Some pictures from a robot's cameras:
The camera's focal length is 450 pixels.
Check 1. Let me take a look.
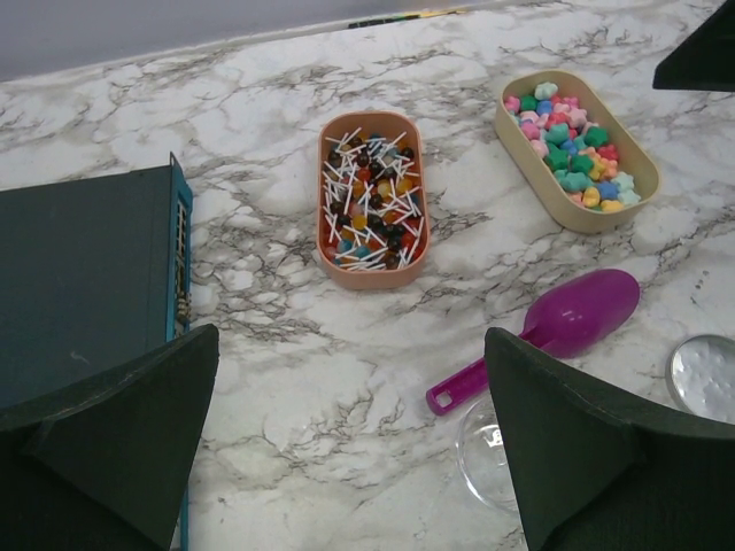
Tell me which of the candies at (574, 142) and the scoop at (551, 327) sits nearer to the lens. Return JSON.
{"value": "scoop"}

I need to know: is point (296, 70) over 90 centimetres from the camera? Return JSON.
{"value": false}

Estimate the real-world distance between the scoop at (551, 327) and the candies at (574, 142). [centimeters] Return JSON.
{"value_cm": 22.1}

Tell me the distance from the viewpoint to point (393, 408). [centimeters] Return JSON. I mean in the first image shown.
{"value_cm": 38.1}

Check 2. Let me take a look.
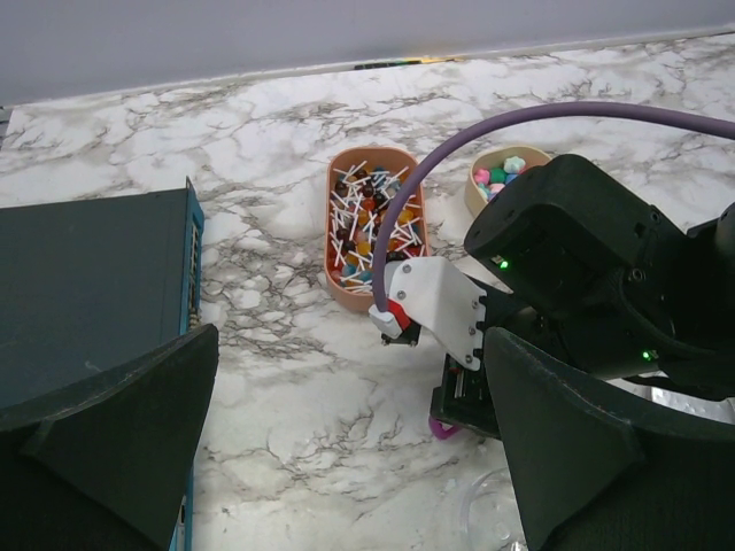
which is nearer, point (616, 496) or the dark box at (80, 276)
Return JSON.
{"value": "point (616, 496)"}

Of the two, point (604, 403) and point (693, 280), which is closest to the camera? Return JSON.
{"value": "point (604, 403)"}

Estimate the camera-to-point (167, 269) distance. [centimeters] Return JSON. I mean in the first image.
{"value_cm": 39.4}

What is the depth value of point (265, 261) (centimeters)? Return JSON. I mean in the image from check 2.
{"value_cm": 48.1}

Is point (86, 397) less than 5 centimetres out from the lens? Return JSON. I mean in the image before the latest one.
{"value": false}

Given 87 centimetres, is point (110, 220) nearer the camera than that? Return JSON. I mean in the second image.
{"value": true}

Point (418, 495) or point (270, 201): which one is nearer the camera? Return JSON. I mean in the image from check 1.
{"value": "point (418, 495)"}

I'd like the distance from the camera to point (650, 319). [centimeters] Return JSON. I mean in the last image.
{"value_cm": 19.9}

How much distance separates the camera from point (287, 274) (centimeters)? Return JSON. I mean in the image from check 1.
{"value_cm": 43.8}

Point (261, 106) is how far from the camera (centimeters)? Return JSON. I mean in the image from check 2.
{"value_cm": 60.2}

